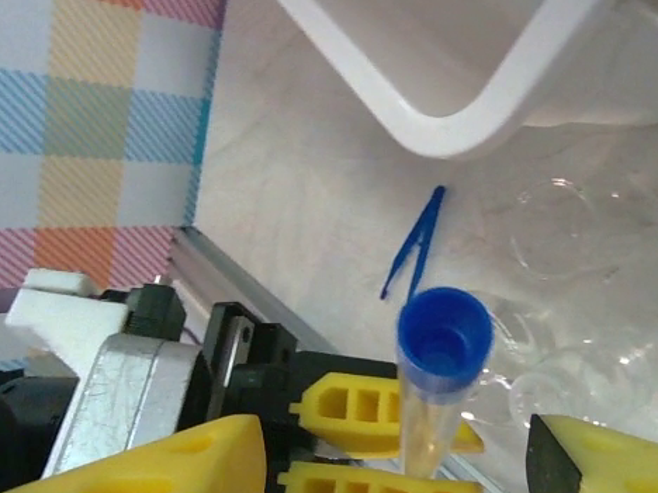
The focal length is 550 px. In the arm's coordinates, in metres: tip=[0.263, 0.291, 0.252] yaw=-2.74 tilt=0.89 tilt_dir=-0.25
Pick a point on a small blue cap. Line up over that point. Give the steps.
Small blue cap: at (443, 336)
Going straight down, the gripper lands at: (447, 424)
Offset right in the image ~ 0.007 m
Offset up in the image ~ 0.018 m
Image right, in the arm's axes = (cos(yaw), sin(yaw)) = (cos(-2.74), sin(-2.74)) = (-0.920, -0.391)
Image up, in the arm's axes = (-sin(yaw), cos(yaw)) = (0.391, -0.920)
Move = offset right * image right + offset up * image up = 0.007 * (-0.920, -0.391) + 0.018 * (0.391, -0.920) = (0.001, -0.019) m
Goal = tip + move = (0.263, 0.291) + (0.001, -0.019) = (0.264, 0.272) m
Distance to move = sqrt(0.001**2 + (-0.019)**2) = 0.019 m
Already lined up (within 0.02 m)? 0.019 < 0.02, so yes
